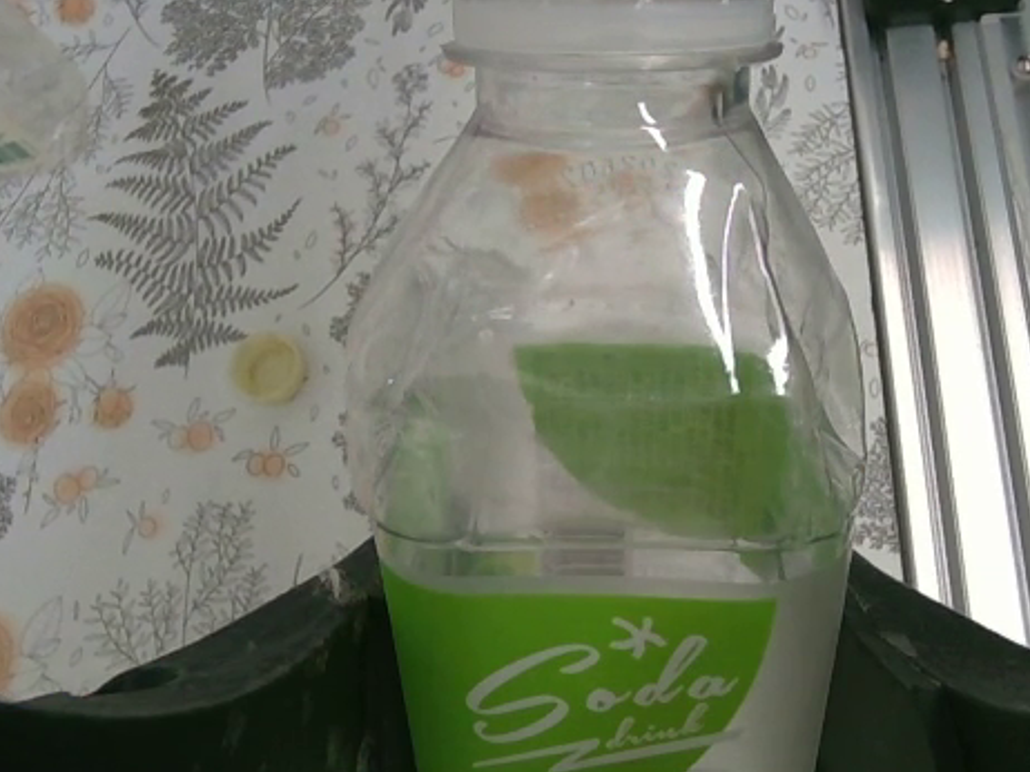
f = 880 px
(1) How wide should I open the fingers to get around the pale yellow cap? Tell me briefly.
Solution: About 3.4 cm.
